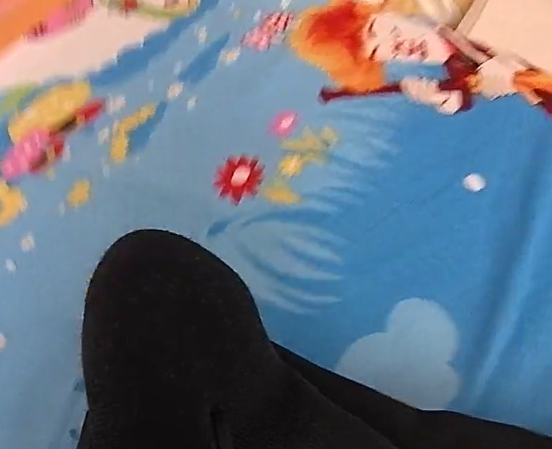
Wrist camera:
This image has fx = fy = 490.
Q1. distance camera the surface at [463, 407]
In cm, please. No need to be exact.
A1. 23 cm

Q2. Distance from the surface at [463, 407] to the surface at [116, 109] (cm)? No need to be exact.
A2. 33 cm

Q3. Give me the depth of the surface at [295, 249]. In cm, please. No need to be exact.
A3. 28 cm

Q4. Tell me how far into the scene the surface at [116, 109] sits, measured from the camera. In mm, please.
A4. 391 mm

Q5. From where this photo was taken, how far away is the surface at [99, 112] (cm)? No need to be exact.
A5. 39 cm

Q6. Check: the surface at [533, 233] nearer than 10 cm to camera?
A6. no

